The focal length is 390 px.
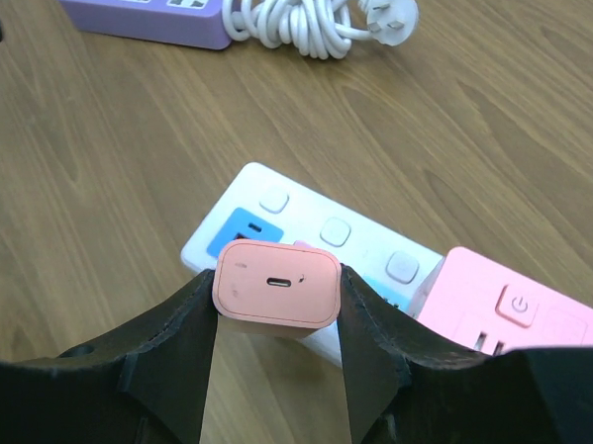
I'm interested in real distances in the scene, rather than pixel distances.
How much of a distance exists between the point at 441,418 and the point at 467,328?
0.327ft

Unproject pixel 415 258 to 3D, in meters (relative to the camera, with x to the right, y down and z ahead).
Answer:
(0.065, 0.020, 0.213)

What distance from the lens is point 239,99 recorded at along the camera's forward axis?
1.010ft

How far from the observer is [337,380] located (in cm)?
21.7

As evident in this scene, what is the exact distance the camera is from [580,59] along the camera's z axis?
304 millimetres

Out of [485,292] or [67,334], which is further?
[67,334]

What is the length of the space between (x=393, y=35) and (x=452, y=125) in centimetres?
7.6

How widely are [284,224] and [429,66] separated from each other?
0.613 ft

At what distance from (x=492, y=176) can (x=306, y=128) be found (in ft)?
0.440

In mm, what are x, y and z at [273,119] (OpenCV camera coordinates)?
(-17, -78, 297)

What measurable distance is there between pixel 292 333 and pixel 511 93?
26.2 centimetres

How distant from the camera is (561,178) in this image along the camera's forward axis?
0.857ft

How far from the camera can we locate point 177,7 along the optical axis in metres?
0.308

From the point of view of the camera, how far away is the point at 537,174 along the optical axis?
0.264 metres

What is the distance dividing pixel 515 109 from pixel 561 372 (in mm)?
305

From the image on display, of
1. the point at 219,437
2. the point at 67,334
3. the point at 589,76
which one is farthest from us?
the point at 589,76

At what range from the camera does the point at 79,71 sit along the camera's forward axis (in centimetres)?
33.2

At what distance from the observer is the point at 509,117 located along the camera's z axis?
0.934 feet

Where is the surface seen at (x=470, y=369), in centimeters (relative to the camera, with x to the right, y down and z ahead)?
(1.9, 1.6, 4.2)

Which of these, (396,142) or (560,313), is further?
(396,142)

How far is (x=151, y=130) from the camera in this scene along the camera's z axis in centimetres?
30.0

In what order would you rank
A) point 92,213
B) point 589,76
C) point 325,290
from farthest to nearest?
point 589,76 > point 92,213 > point 325,290
